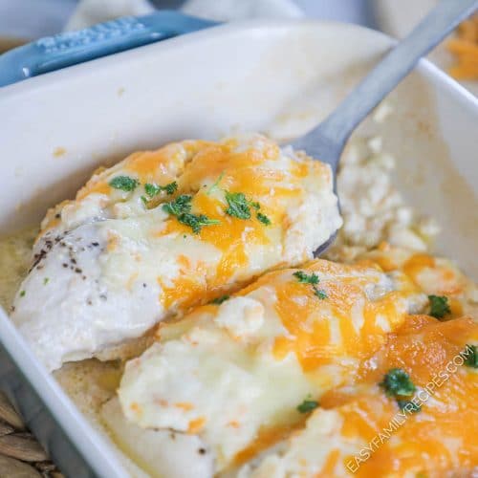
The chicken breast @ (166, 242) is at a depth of 44.4cm.
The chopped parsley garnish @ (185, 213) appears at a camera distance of 45.2cm.
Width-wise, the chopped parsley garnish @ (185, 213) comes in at 1.2cm.
